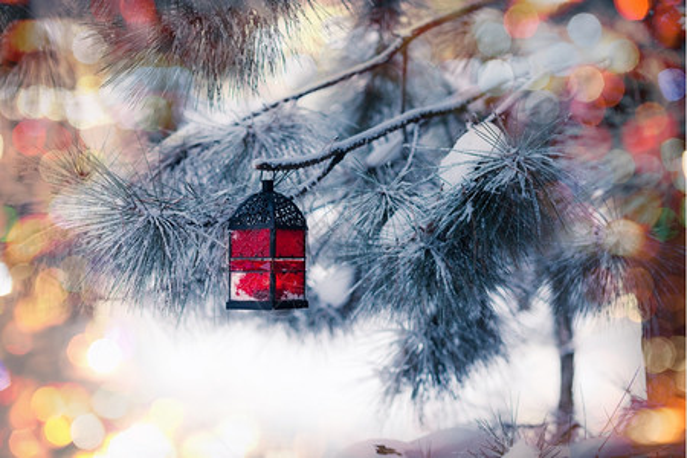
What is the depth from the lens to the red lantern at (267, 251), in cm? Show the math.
Edges: (269, 178), (269, 309)
Actual size across the line of sight ≈ 20.3 cm
Apparent size = 309 − 178 = 131 px
Focal length ≈ 700 px
Depth = focal length × actual size / apparent size = 700 × 20.3 / 131 = 108.5 cm
